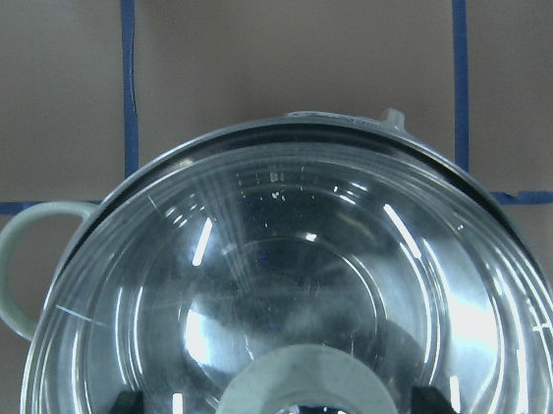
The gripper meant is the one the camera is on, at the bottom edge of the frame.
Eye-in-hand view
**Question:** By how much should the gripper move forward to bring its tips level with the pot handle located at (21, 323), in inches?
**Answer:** 2.2 inches

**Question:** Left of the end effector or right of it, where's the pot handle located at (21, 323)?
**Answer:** left

